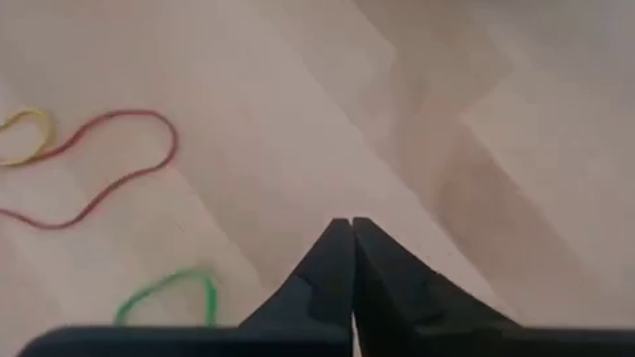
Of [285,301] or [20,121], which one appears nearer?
[285,301]

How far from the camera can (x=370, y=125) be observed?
243 millimetres

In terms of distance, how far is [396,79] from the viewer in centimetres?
24.7

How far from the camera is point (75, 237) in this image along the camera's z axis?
0.23 metres

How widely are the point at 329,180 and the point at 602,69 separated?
0.17 m

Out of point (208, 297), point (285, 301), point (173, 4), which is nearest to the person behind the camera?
point (285, 301)

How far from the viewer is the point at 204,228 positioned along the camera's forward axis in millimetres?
232

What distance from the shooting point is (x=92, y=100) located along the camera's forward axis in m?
0.24

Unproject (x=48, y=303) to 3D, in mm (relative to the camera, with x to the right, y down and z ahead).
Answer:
(-143, 66, 223)

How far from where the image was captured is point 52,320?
0.22 meters

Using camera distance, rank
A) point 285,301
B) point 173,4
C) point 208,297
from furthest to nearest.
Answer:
point 173,4
point 208,297
point 285,301

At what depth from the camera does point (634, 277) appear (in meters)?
0.23

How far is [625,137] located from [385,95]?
0.14 metres

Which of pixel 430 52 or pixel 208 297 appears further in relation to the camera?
pixel 430 52

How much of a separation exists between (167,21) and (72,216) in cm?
12.3

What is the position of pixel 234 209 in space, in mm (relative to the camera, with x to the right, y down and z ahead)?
(-45, 17, 234)

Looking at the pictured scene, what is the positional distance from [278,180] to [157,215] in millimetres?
68

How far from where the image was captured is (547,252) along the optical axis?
236 millimetres

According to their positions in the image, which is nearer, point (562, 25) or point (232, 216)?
point (232, 216)

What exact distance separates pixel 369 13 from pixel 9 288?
9.86 inches

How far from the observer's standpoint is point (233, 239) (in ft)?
0.76

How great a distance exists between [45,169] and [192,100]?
90 mm

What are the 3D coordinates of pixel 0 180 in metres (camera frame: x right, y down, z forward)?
(-0.176, 0.001, 0.232)
